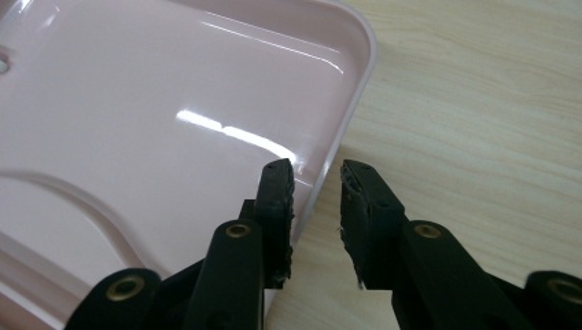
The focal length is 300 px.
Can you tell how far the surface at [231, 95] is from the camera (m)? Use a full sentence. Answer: The camera is separated from the surface at [231, 95] by 0.213 m.
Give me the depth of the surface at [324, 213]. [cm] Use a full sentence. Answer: In camera coordinates, the surface at [324, 213] has a depth of 21.3 cm.
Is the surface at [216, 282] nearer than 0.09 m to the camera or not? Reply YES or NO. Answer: YES
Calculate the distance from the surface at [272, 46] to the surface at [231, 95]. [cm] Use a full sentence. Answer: Taking depth into account, the surface at [272, 46] and the surface at [231, 95] are 4.7 cm apart.
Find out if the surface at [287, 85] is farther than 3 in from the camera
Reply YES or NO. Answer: YES
